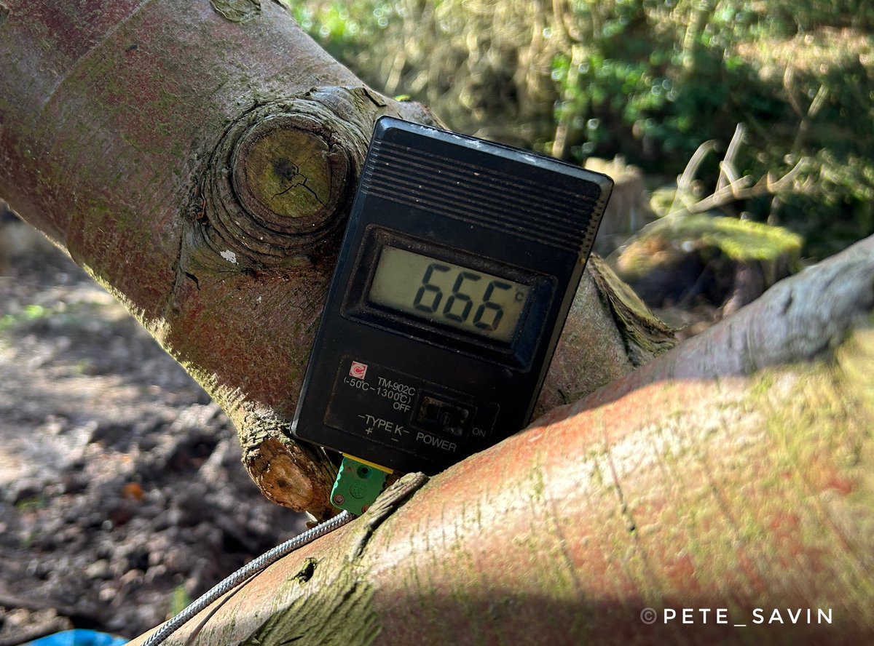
Q: If you measured from the camera, would the spot at column 840, row 340 or the digital thermometer be closer? Return JSON.
A: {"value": "spot at column 840, row 340"}
Q: For the log: distance between the lcd display screen at column 449, row 293 and the digital thermometer at column 446, row 298? (Unit: metres) Return JSON.
A: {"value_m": 0.002}
Q: What's the additional depth of the green thermocouple connector at column 357, row 484 compared with the spot at column 669, row 539? (Unit: metres) Return JSON.
A: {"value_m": 0.102}
Q: From the cut branch stub at column 274, row 188, how far is the green thermocouple connector at column 357, row 484? (Unit: metres) Return JSON.
A: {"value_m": 0.099}
Q: Pick the farther one: the lcd display screen or the spot at column 872, row 369. Return JSON.
A: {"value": "lcd display screen"}
Q: How far does the spot at column 669, row 419 lie from the point of view of this shot? (Unit: metres) Return JSON.
A: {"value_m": 0.292}
Q: Find the depth of the cut branch stub at column 274, row 188. (Unit: metres) Return JSON.
A: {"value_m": 0.379}
